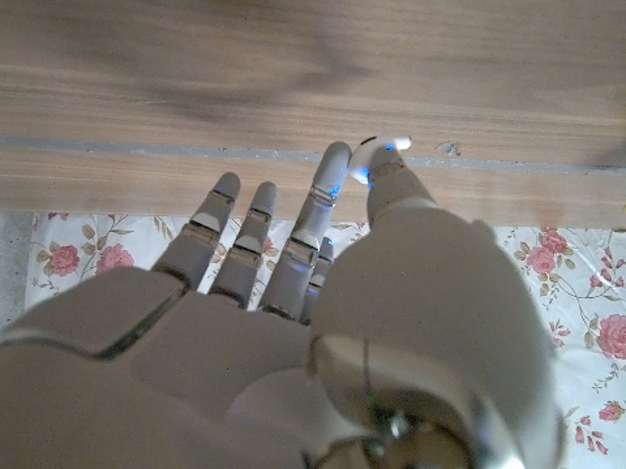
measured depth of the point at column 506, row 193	38.0 cm
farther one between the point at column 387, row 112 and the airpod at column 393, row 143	the point at column 387, row 112
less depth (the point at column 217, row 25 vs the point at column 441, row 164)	the point at column 217, row 25
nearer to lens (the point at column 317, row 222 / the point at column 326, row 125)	the point at column 317, row 222
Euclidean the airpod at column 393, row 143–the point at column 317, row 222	4.7 cm
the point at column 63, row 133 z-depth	21.1 cm
